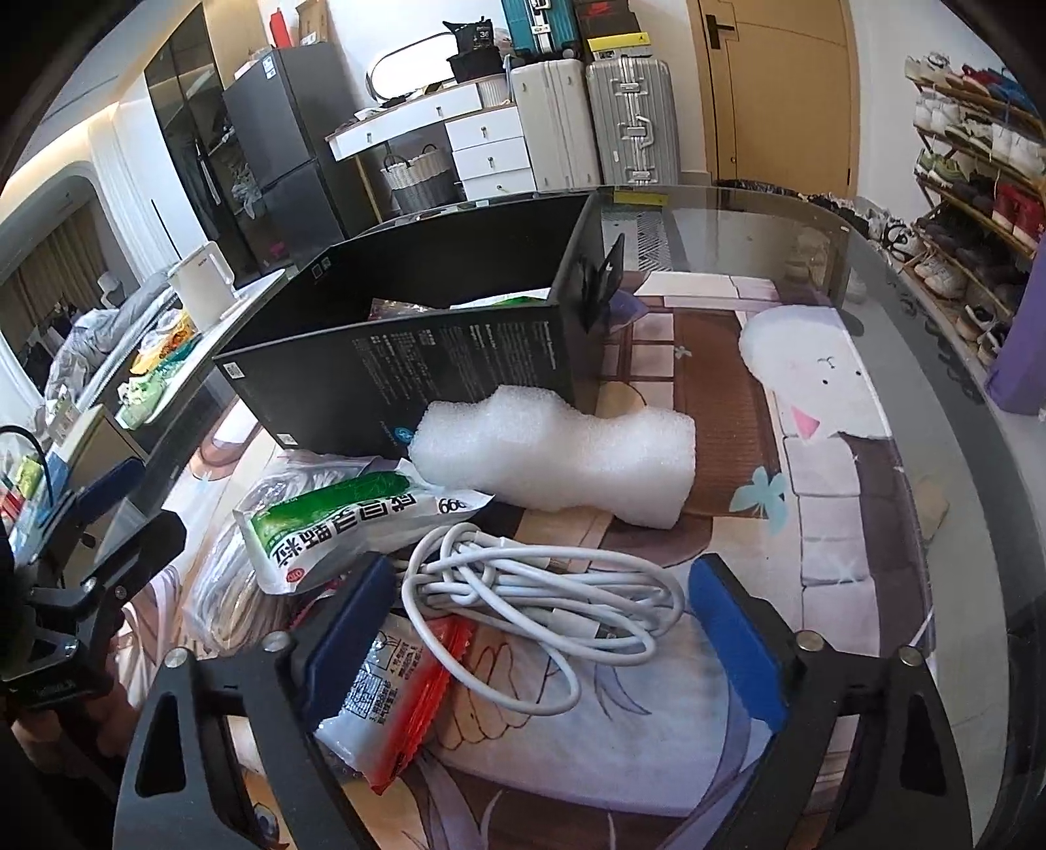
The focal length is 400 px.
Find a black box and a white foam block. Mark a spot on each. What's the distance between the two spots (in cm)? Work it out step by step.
Black box: at (419, 354), depth: about 11.9 cm
White foam block: at (563, 452), depth: about 11.6 cm
Offset in the image plane: about 5.4 cm
Depth offset = 11.9 - 11.6 = 0.3 cm
Straight-line distance = sqrt(offset in the image plane^2 + depth offset^2) = sqrt(5.4^2 + 0.3^2) = 5.4 cm
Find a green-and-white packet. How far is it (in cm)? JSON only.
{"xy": [354, 517], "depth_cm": 10.9}
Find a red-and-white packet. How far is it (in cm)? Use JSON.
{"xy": [393, 694], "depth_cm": 9.1}
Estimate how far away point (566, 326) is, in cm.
10.8
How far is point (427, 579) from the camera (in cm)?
10.6
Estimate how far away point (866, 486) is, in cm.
12.5
